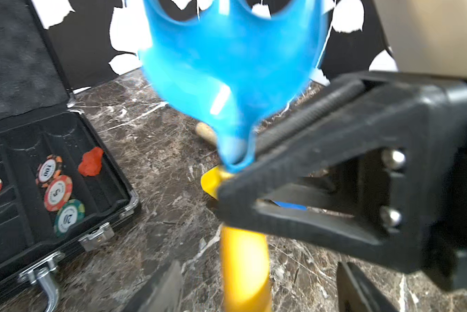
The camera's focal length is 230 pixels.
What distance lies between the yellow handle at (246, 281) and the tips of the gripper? 0.3 inches
